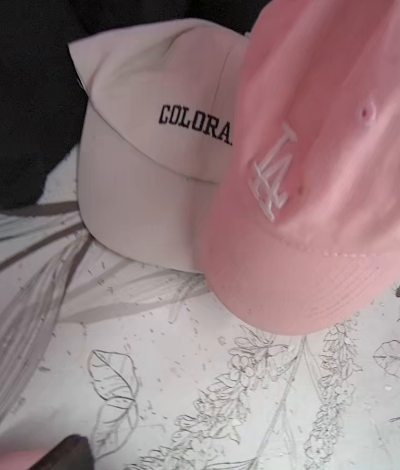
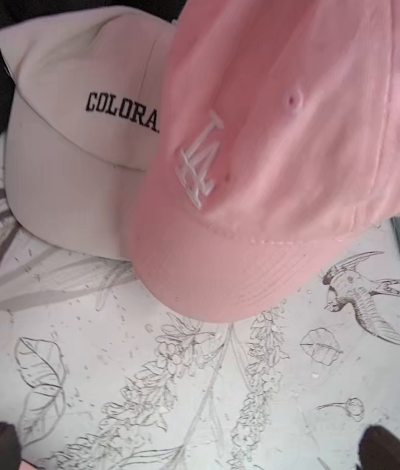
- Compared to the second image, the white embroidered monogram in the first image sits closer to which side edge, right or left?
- Right
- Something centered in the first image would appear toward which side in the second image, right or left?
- Left
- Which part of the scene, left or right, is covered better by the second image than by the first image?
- Right
